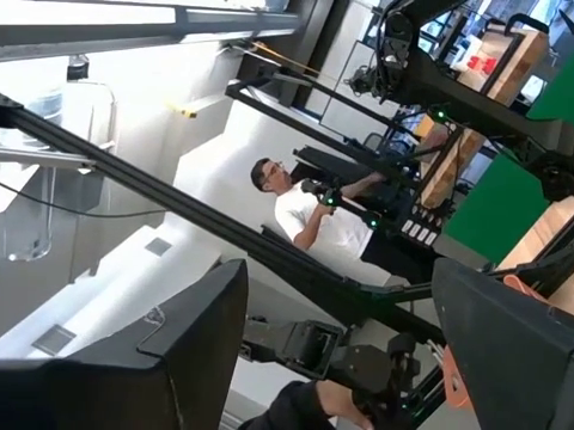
I want the one farther from the camera, pixel <425, 228> or pixel <13, 208>.
Measured from the camera, the farther of pixel <425, 228> and pixel <13, 208> is pixel <13, 208>.
Which is at a greater distance from the camera, pixel <382, 19> or pixel <557, 315>?
Of pixel <382, 19> and pixel <557, 315>, the more distant from the viewpoint is pixel <382, 19>.
quick q: pixel <168, 196> farther from cam than pixel <162, 42>? Yes or no?
No.
how far away is pixel <493, 128> from the camera in this shot
The estimated depth of pixel <493, 128> from the camera is 52.8 cm.
How much is the distance from pixel <13, 208> to pixel <162, 42>?
The straight-line distance between pixel <13, 208> and pixel <162, 42> is 122.9 cm.
